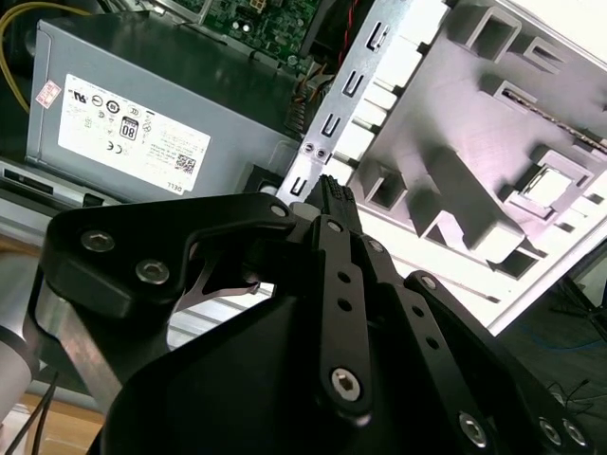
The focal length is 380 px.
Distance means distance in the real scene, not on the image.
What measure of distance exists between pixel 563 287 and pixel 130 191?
1495 mm

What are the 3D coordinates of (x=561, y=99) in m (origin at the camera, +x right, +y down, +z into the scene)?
(0.230, -0.113, 0.330)

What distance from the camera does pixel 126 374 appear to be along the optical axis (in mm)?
66

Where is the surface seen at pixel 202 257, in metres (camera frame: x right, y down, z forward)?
(-0.026, 0.008, 0.098)

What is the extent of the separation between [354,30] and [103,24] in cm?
14.8

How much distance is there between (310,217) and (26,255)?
45.9 centimetres

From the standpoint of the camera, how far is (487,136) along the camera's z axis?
1.155 feet

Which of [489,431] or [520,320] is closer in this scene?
[489,431]

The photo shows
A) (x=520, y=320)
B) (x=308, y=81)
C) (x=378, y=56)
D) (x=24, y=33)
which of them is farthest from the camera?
(x=520, y=320)

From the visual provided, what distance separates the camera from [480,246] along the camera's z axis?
0.251 m

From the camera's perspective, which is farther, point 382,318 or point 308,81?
point 308,81

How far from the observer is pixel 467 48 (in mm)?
309

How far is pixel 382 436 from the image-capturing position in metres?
0.066

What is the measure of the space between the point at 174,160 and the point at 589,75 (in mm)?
348

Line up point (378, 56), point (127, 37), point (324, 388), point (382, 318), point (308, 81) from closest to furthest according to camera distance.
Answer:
point (324, 388) → point (382, 318) → point (378, 56) → point (127, 37) → point (308, 81)

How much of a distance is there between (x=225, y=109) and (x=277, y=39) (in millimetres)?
143

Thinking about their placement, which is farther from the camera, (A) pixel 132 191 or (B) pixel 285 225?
(A) pixel 132 191

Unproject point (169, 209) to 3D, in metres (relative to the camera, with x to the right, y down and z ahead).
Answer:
(-0.034, -0.004, 0.094)

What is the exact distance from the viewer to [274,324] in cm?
8.0

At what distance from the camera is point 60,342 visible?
3.10 inches

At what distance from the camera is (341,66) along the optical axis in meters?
0.169

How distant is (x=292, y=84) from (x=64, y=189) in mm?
184

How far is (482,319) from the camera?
48.9 cm
